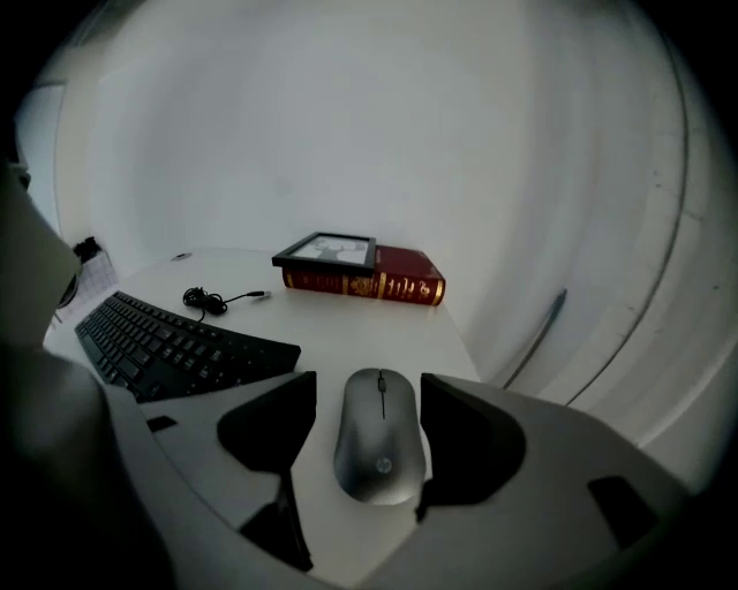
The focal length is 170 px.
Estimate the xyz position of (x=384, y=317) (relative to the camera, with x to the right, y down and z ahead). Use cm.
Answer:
(2.3, 3.7, 24.7)

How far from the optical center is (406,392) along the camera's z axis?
12.0cm

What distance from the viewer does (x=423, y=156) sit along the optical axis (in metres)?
0.30

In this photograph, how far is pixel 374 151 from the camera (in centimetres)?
30.8

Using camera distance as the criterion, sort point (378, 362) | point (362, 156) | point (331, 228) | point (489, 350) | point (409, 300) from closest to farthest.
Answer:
point (378, 362)
point (409, 300)
point (362, 156)
point (331, 228)
point (489, 350)

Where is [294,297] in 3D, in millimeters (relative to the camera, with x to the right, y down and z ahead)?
(-116, 9, 260)

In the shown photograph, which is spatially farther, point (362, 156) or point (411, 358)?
point (362, 156)

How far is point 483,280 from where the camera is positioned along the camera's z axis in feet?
1.42

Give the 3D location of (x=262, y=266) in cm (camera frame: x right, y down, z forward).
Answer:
(-23.2, -5.5, 34.4)

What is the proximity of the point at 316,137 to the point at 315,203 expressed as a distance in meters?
0.15

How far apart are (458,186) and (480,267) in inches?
8.52

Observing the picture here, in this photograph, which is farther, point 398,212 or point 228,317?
point 398,212

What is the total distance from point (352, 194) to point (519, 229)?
1.406 feet

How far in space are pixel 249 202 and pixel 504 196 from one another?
0.63 m

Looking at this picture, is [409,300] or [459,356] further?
[409,300]

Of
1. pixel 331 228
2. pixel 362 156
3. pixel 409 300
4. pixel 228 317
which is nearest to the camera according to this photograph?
pixel 228 317

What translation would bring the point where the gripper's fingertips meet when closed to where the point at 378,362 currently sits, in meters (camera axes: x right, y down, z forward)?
(0.018, 0.022, 0.071)

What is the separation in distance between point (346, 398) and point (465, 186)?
1.457ft

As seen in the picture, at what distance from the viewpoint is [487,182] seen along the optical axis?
1.023 ft

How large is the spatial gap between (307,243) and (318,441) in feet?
1.01

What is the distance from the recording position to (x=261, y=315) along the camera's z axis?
0.21 meters

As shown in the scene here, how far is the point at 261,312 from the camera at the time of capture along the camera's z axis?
0.717 feet

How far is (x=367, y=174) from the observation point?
1.095ft

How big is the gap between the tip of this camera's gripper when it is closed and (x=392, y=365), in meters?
0.08

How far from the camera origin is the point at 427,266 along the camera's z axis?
0.31 m

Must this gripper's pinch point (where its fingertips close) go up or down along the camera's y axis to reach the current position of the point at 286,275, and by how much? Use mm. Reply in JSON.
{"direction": "up", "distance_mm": 79}

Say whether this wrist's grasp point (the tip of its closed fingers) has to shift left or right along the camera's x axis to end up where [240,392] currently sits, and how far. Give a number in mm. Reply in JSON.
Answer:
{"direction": "left", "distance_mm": 43}
